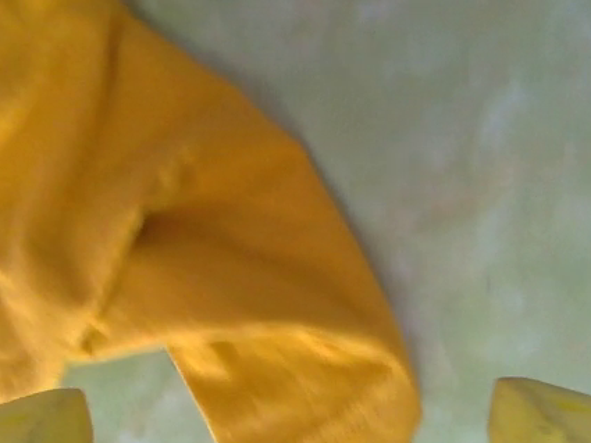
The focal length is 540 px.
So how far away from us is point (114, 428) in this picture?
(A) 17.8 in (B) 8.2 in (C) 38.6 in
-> (B)
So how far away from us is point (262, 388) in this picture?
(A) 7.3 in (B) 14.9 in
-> (A)
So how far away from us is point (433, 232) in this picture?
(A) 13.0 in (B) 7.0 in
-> (B)
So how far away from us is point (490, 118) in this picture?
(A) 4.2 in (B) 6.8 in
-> (B)
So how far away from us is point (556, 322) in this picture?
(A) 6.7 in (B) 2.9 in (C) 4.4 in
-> (A)
